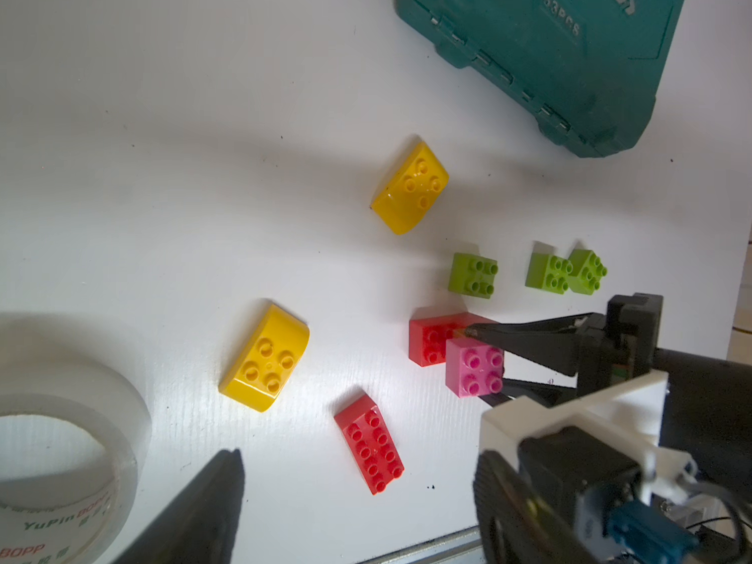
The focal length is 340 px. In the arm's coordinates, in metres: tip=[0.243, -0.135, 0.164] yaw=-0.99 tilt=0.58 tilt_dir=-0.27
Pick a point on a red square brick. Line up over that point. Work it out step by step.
Red square brick: pixel (430, 336)
Spot straight below the gripper: (268, 345)
Offset right in the image ≈ 0.123 m
Offset up in the image ≈ -0.010 m, ignoring height (the point only appears above the landing spot because of the viewpoint)
Image right, in the arm's axes = (cos(yaw), sin(yaw)) = (cos(-0.99), sin(-0.99)) = (0.549, -0.836)
Image up, in the arm's axes = (-sin(yaw), cos(yaw)) = (0.836, 0.549)
Move = offset right × image right + offset up × image up = 0.123 × (0.549, -0.836) + (-0.010) × (0.836, 0.549) = (0.059, -0.108) m
New position = tip + move = (0.243, -0.135) + (0.059, -0.108) = (0.302, -0.243) m
Length of the move = √(0.059² + (-0.108)²) = 0.123 m
Lined up before moving (within 0.02 m)? 0.123 ≥ 0.02, so no
